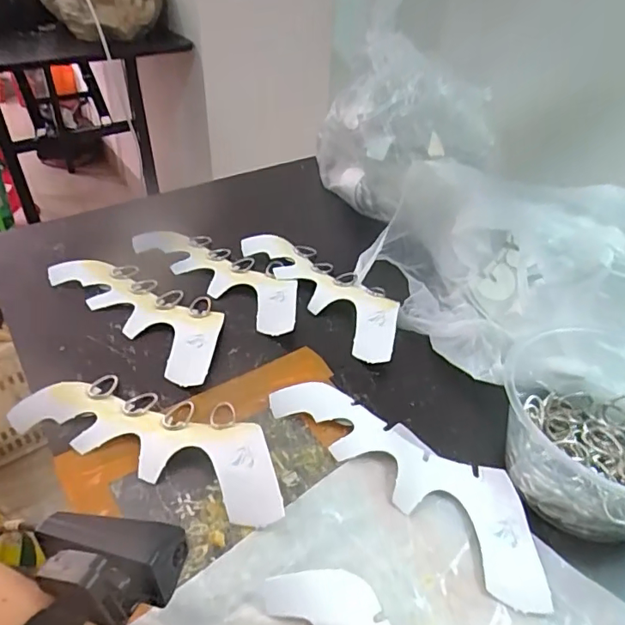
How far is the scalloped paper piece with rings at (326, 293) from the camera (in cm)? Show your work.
Edges: (242, 254), (394, 340)
True size ≈ 17.6 cm
Size in the image = √((394 - 242)² + (340 - 254)²) = 175 px
Focal length ≈ 520 px
Depth = focal length · true size / size in the image = 520 · 17.6 / 175 = 52.3 cm
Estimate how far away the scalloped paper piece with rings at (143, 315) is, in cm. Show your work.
Edges: (47, 273), (215, 349)
True size ≈ 17.4 cm
Size in the image = √((215 - 47)² + (349 - 273)²) = 184 px
Depth = focal length · true size / size in the image = 520 · 17.4 / 184 = 49.2 cm
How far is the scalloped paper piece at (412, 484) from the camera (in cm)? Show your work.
Edges: (281, 389), (553, 612)
True size ≈ 25.3 cm
Size in the image = √((553 - 281)² + (612 - 389)²) = 352 px
Depth = focal length · true size / size in the image = 520 · 25.3 / 352 = 37.4 cm
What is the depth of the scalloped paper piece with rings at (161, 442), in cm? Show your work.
Edges: (17, 403), (284, 515)
True size ≈ 21.1 cm
Size in the image = √((284 - 17)² + (515 - 403)²) = 290 px
Depth = focal length · true size / size in the image = 520 · 21.1 / 290 = 37.8 cm
